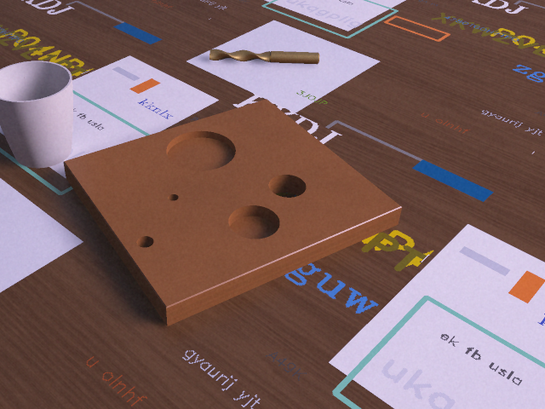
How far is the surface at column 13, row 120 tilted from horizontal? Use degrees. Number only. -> 84
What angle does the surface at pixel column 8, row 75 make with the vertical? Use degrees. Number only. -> 3
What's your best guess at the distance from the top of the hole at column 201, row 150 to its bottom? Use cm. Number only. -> 0.5
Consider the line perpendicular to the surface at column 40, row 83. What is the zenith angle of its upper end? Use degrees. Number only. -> 84
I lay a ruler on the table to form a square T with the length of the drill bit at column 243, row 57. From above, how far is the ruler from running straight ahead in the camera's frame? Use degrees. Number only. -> 0
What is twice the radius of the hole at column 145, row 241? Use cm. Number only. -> 0.8
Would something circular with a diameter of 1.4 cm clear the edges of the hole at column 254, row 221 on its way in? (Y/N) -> Y
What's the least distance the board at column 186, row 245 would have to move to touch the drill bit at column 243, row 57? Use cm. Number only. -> 7.1
